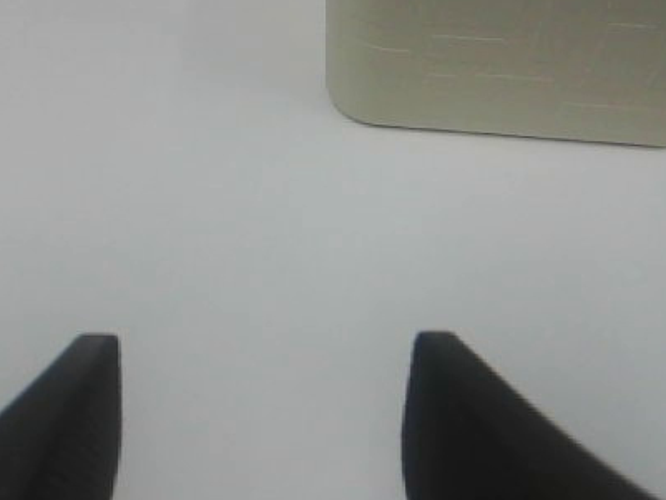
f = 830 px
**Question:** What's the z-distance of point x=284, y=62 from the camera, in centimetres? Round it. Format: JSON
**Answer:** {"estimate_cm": 48}

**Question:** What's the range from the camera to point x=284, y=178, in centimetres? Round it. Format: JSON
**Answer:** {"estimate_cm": 42}

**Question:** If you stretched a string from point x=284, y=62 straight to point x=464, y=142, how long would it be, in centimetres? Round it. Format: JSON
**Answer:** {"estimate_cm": 11}

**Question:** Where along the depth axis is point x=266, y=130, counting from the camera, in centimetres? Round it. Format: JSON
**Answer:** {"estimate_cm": 44}

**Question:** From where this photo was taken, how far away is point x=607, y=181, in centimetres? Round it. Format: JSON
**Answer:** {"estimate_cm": 44}

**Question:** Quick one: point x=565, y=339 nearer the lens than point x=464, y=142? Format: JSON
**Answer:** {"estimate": true}

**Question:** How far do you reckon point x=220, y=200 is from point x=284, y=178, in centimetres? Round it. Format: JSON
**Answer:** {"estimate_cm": 4}

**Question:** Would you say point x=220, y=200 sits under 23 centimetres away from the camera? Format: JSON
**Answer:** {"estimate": false}

